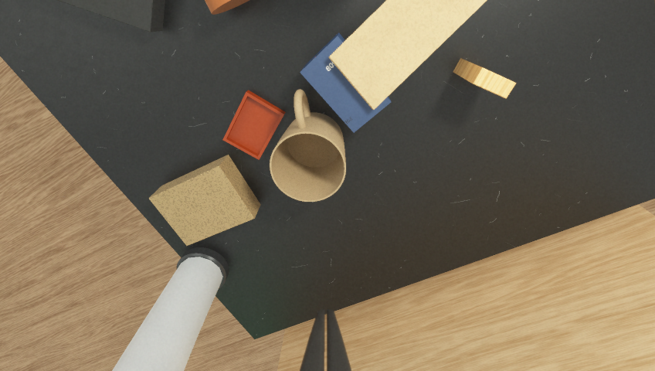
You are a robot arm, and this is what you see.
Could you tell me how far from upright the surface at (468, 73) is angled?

0 deg

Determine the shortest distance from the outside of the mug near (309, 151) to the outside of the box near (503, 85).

164 mm

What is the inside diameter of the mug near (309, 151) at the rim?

90 mm

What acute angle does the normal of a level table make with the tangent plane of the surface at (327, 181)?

2 deg

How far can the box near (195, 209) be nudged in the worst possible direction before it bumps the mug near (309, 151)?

85 mm

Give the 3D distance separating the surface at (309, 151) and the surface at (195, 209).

196 mm

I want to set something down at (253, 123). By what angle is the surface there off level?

0 deg

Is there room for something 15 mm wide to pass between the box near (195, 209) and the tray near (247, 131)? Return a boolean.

True

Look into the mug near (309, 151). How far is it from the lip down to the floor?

95 mm

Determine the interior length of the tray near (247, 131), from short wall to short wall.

74 mm

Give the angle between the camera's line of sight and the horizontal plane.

63 deg

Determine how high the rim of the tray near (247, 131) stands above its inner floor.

8 mm

